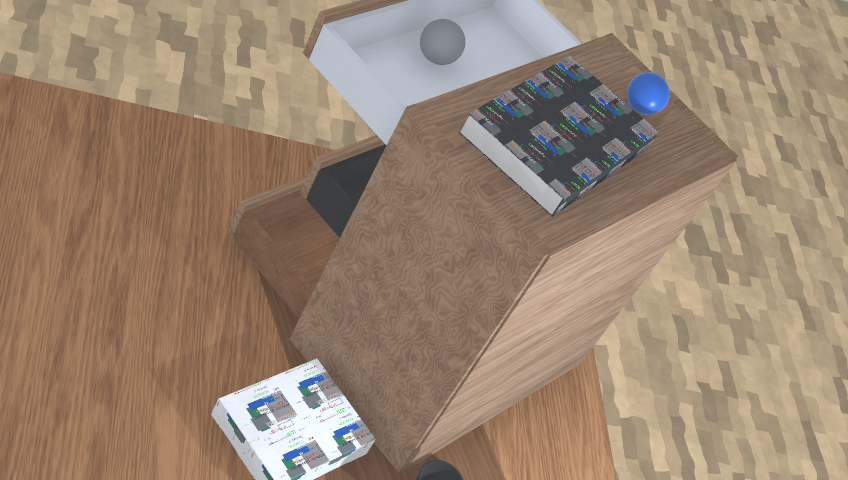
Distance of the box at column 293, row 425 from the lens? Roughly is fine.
6 feet

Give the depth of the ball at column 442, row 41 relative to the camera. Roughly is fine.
6 feet

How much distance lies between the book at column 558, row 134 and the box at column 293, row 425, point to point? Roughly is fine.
2 feet

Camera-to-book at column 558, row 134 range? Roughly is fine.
5 feet

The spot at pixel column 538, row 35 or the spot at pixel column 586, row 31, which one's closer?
the spot at pixel column 538, row 35

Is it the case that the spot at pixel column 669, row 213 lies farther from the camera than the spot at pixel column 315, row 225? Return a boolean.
false

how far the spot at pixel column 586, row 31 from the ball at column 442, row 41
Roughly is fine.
9 feet

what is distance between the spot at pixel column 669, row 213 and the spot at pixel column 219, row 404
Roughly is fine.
2 feet

